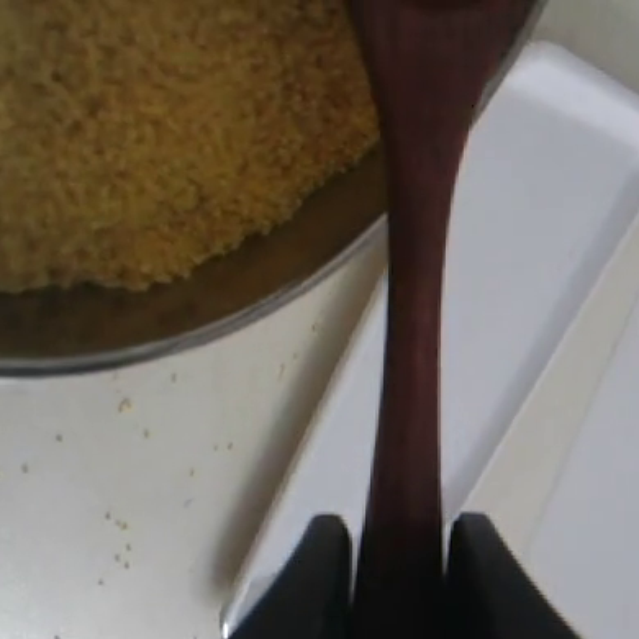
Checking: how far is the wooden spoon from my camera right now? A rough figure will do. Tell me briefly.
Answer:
About 11 centimeters from the camera.
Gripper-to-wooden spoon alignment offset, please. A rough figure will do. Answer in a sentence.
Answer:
I'd say 0 centimeters to the right and 7 centimeters up.
